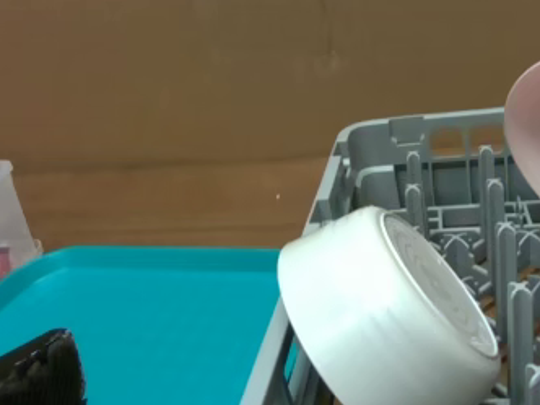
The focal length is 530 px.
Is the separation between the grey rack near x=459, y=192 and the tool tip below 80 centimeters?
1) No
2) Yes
2)
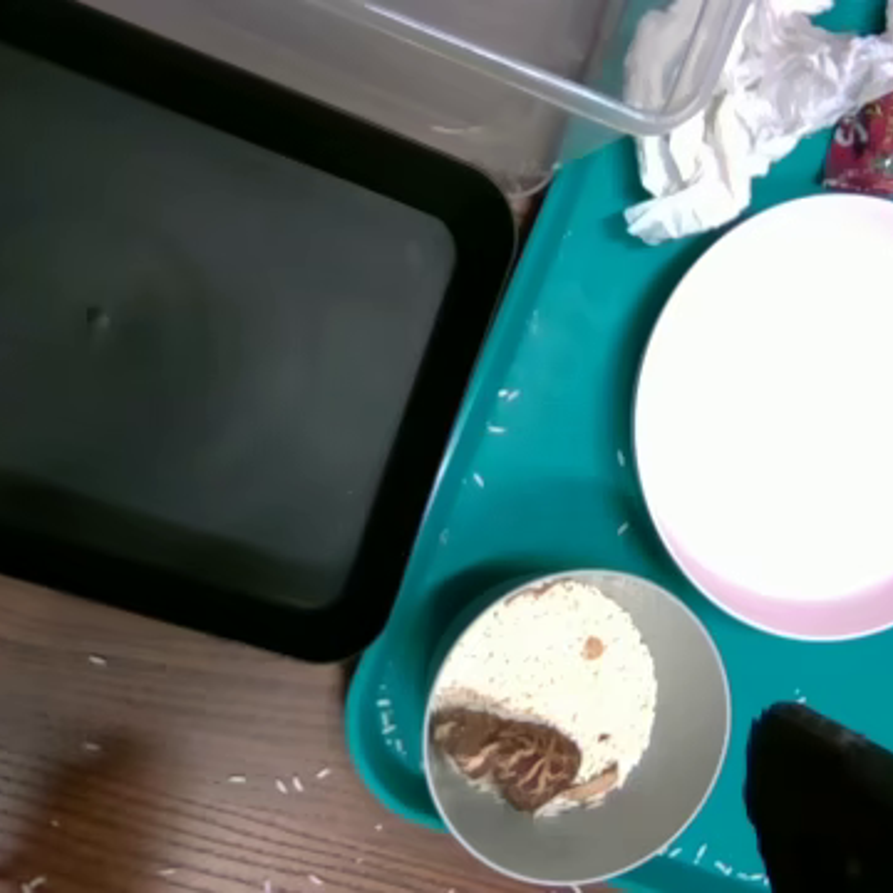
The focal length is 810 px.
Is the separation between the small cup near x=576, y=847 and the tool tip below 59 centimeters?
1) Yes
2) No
1)
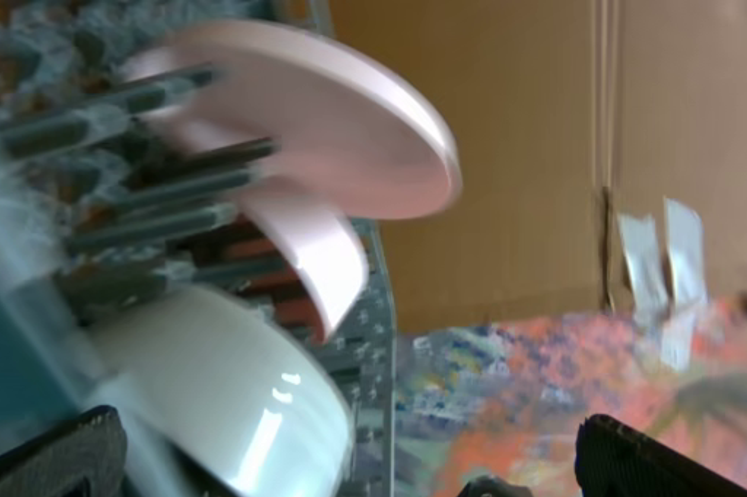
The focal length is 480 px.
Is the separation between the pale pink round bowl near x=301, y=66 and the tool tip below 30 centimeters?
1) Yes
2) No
1)
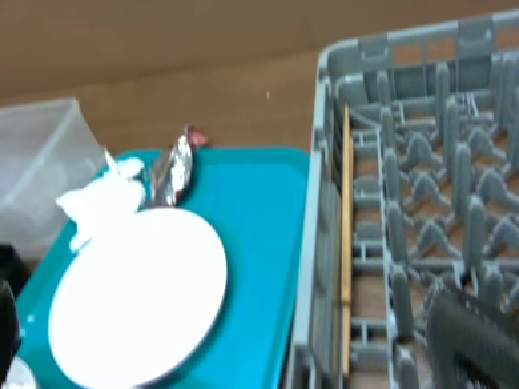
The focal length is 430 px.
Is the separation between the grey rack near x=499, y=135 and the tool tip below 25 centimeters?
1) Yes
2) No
2)
